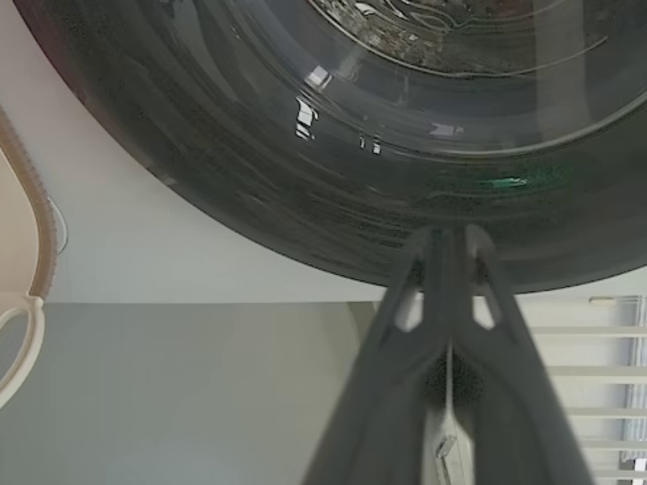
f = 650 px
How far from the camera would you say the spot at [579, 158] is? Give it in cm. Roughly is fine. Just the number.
40

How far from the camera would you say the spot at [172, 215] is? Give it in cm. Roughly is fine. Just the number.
50

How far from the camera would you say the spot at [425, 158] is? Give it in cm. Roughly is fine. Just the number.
44

